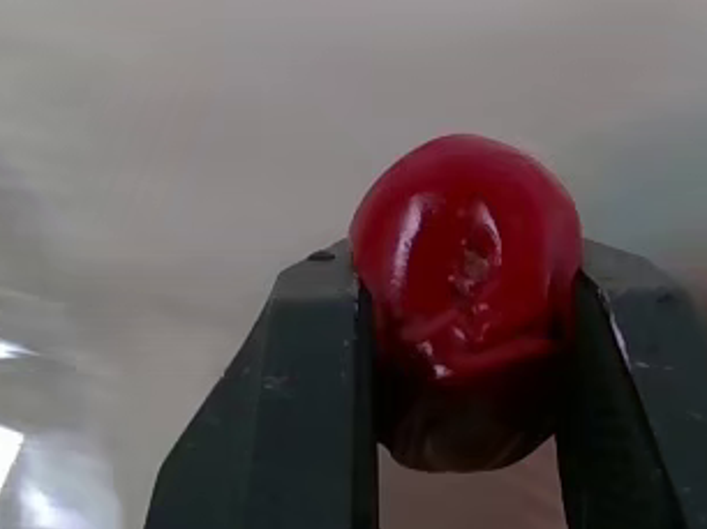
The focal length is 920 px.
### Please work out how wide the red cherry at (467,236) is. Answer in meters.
Maybe 0.017 meters.

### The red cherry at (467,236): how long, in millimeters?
Best guess, 30 millimeters.

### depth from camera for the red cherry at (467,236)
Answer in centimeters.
Roughly 8.0 centimeters.

